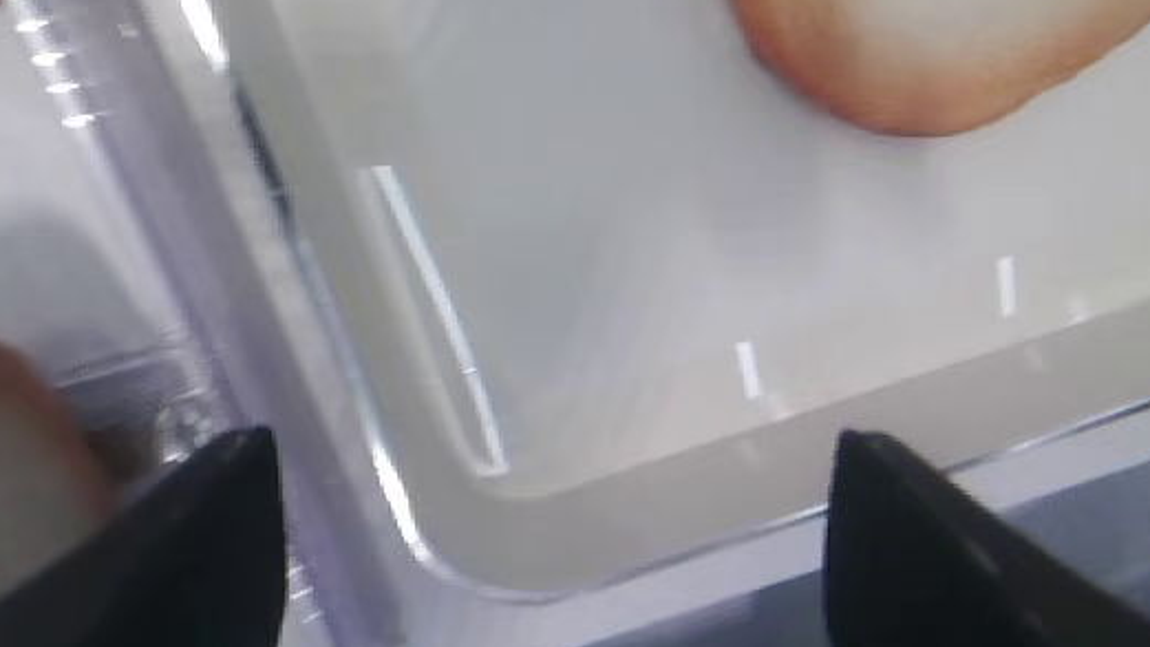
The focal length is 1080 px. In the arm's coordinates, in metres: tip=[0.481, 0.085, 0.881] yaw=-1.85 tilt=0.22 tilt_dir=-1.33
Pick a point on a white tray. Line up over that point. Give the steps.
White tray: at (627, 277)
Where the gripper would land: (453, 228)
Gap right in the image ≈ 0.037 m
Gap up in the image ≈ -0.013 m
Image right, in the arm's axes = (cos(yaw), sin(yaw)) = (cos(-1.85), sin(-1.85)) = (-0.276, -0.961)
Image up, in the arm's axes = (-sin(yaw), cos(yaw)) = (0.961, -0.276)
Move = gap right * image right + gap up * image up = 0.037 * (-0.276, -0.961) + (-0.013) * (0.961, -0.276) = (-0.023, -0.032) m
Goal = tip + move = (0.481, 0.085) + (-0.023, -0.032) = (0.458, 0.053) m
Distance to move = sqrt((-0.023)^2 + (-0.032)^2) = 0.039 m
Lined up to begin with (within 0.02 m)? 0.039 >= 0.02, so no
